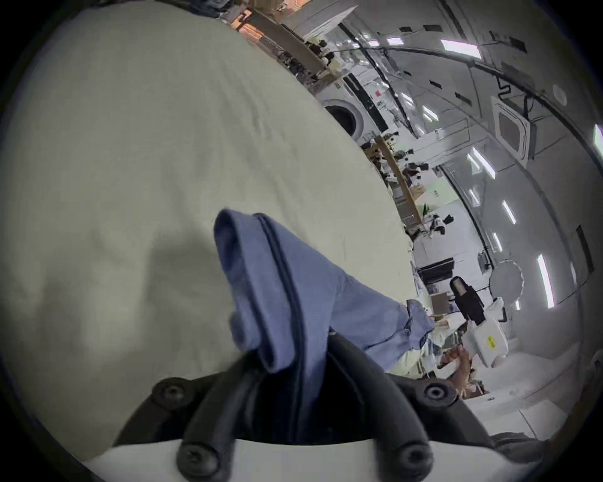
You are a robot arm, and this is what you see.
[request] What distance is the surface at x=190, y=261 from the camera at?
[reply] Approximately 10.4 cm.
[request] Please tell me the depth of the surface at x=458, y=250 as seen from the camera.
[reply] Approximately 366.6 cm.
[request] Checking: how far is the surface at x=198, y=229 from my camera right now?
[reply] Approximately 11.6 cm.
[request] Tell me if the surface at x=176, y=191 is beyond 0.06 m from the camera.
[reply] Yes.
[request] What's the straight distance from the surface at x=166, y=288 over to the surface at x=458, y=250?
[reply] Approximately 564.7 cm.
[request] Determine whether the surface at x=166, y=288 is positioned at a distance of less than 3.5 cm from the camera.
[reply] No.
